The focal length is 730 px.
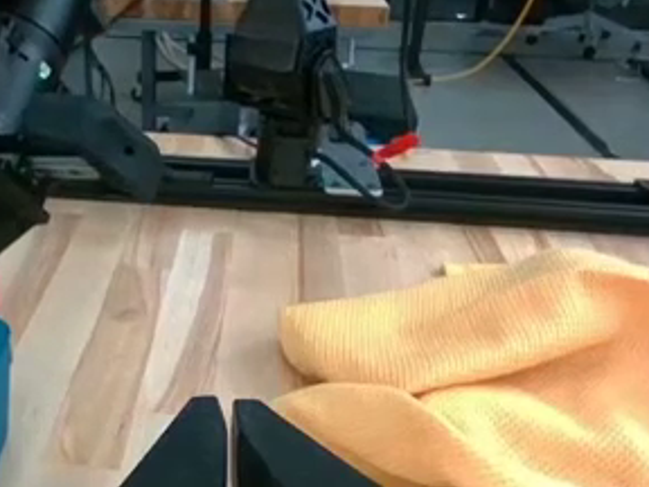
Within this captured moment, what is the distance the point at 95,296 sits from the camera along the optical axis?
0.510 metres

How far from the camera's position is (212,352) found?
467mm

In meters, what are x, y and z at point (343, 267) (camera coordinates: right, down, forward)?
(0.013, 0.019, 0.590)

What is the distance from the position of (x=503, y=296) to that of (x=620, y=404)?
8.4cm

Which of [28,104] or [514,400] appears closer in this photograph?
[28,104]

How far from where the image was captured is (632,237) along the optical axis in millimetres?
681

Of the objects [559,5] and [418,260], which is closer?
[418,260]

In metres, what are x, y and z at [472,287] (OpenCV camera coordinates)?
(0.090, 0.029, 0.490)

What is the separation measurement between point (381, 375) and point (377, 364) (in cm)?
1.2

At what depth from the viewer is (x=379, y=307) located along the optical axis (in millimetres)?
482

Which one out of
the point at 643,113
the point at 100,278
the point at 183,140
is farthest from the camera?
the point at 643,113

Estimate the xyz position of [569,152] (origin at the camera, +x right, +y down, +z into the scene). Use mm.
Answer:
(986, -369, 3350)

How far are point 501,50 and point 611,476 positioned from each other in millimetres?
4493

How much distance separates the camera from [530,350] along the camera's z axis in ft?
1.409

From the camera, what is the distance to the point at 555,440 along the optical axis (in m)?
0.399

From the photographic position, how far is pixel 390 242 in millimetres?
634

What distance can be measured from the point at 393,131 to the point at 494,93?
11.373 feet

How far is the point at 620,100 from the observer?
4.070 metres

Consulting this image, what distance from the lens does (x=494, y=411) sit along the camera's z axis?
402 mm

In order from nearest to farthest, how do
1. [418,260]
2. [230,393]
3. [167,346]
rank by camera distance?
[230,393] < [167,346] < [418,260]

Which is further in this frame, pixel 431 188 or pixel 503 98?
pixel 503 98

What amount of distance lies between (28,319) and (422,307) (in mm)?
261
